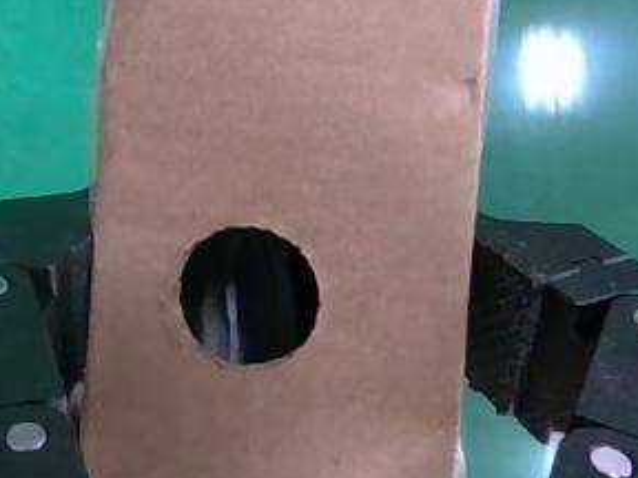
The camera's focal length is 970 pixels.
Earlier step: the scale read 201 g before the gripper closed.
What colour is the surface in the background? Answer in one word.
Green

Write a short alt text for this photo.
A robot gripper holds a cardboard box with a round hole over a green surface.

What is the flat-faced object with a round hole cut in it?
A cardboard box

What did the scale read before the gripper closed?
The scale read 201 g.

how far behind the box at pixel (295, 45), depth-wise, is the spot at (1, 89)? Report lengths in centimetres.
42.2

